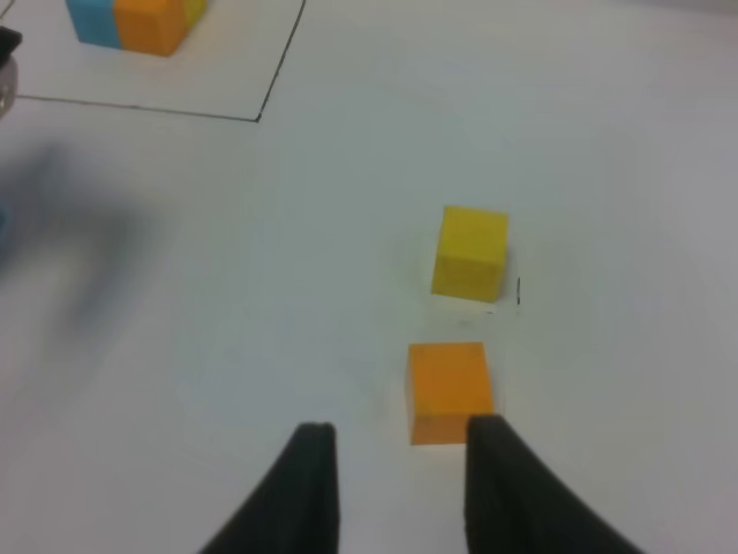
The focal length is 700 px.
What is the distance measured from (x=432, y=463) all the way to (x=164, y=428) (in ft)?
0.477

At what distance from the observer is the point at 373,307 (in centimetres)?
43.6

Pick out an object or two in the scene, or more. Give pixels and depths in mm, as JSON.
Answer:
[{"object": "yellow cube", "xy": [471, 252], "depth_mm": 416}, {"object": "orange cube", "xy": [450, 390], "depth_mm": 360}]

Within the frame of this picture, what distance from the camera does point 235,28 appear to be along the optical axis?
0.616 meters

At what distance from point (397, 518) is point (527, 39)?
0.441 meters

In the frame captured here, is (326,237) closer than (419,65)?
Yes

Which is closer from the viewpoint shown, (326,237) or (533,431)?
(533,431)

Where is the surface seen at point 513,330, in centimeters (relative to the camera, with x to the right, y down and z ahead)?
(8.7, 3.2, 42.8)

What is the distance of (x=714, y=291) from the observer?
1.484 ft

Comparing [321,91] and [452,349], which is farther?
[321,91]

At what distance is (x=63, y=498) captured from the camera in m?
0.356

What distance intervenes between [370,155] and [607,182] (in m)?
0.173

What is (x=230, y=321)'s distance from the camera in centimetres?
42.6

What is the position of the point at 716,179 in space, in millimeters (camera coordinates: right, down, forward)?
(252, -72, 517)

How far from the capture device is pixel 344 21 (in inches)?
24.79

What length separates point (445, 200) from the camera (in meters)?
0.496

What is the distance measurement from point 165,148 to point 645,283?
34.8 cm

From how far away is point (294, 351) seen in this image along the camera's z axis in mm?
414
